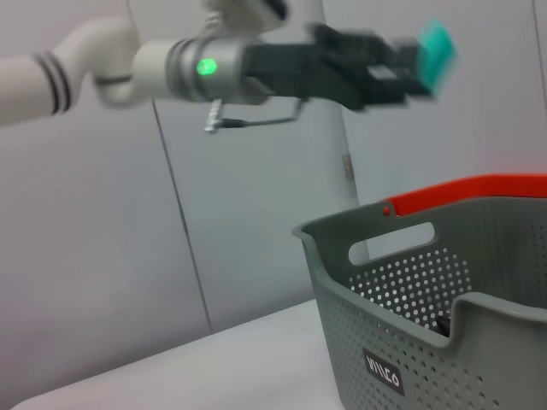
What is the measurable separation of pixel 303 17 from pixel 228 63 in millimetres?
396

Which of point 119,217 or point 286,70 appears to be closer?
point 286,70

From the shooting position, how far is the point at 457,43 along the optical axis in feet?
2.668

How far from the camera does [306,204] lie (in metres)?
0.873

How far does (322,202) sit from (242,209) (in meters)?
0.141

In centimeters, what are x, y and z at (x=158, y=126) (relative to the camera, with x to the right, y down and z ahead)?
(-18.0, -12.1, 77.9)

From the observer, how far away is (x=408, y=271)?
60.0 centimetres

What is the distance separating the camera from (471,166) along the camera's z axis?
876mm

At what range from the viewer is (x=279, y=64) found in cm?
45.8

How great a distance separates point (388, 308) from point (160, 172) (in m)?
0.401

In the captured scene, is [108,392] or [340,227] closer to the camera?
[340,227]

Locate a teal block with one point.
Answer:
(436, 47)

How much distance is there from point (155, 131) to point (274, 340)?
0.356m

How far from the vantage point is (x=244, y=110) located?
816 millimetres

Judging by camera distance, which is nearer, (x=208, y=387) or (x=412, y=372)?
(x=412, y=372)

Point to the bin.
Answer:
(410, 325)

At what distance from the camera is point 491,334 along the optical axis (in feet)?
0.880

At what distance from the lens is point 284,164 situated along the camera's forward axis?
2.787ft

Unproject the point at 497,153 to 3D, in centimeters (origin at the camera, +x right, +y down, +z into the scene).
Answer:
(36.5, -9.0, 87.3)
